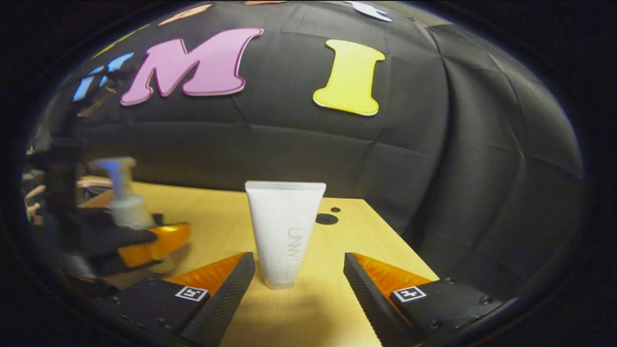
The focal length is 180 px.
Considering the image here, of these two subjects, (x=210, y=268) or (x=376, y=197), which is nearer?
(x=210, y=268)

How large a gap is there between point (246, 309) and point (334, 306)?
110mm

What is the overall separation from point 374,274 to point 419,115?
0.54 meters

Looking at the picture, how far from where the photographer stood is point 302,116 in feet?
1.32

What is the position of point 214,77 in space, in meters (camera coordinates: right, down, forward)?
(-0.219, -0.279, 0.318)

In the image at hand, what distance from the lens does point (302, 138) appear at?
427 mm

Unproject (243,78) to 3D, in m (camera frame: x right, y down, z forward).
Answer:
(-0.146, -0.261, 0.338)

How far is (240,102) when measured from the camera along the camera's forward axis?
0.36m

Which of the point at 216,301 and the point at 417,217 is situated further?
the point at 417,217

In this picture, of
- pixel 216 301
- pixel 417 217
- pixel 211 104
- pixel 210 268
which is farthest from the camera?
pixel 417 217

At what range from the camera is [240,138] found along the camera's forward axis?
405 mm

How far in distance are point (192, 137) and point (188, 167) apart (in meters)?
0.10

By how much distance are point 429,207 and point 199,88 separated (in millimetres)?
848

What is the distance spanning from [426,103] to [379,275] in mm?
581

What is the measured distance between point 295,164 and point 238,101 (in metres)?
0.23

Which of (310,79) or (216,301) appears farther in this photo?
(310,79)

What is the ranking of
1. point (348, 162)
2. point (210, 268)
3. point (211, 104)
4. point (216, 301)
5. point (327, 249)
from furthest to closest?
point (348, 162), point (211, 104), point (327, 249), point (210, 268), point (216, 301)

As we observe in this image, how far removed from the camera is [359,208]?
18.60 inches

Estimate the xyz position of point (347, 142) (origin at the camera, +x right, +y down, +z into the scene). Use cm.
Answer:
(9.9, -9.1, 44.6)

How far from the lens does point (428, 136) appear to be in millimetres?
467

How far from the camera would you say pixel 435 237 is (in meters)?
0.49

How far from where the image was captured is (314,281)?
0.20 metres

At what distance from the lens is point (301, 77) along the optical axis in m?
0.36
